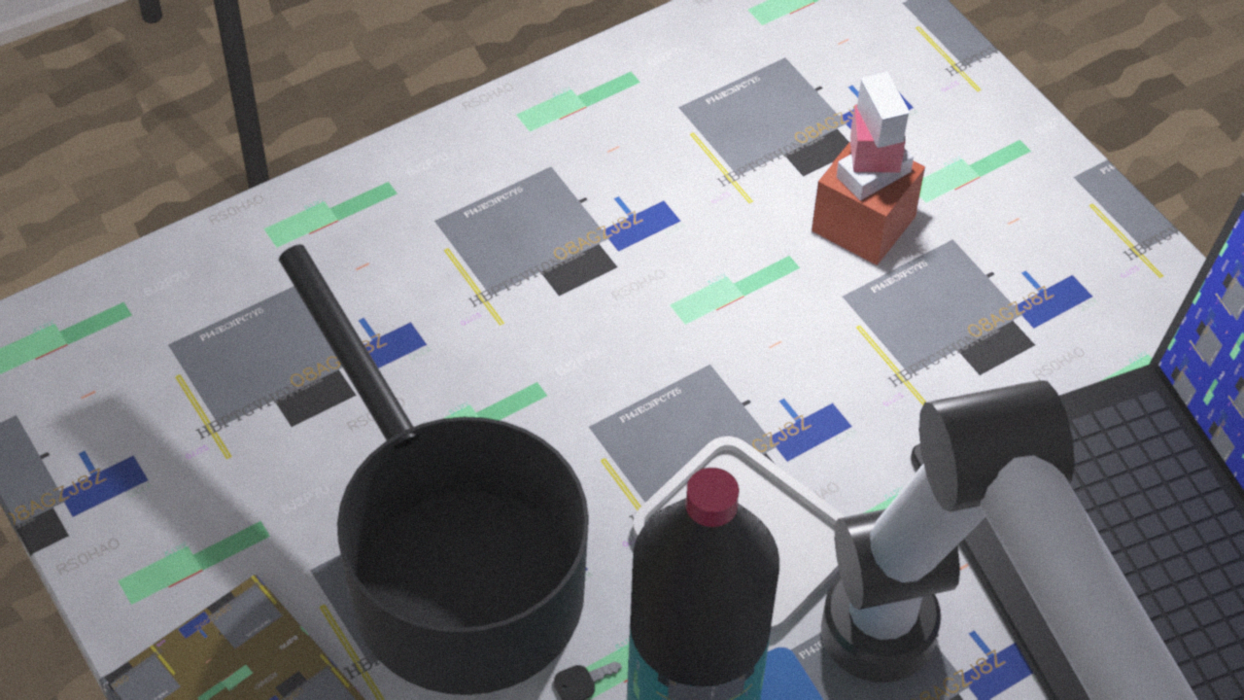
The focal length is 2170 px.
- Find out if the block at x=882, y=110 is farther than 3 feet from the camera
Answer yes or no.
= Yes.
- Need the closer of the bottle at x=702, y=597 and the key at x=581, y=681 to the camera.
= bottle
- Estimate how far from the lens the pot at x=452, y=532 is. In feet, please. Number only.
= 5.1
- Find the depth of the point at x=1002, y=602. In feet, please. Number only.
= 5.0
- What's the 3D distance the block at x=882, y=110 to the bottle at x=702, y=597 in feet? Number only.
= 1.7
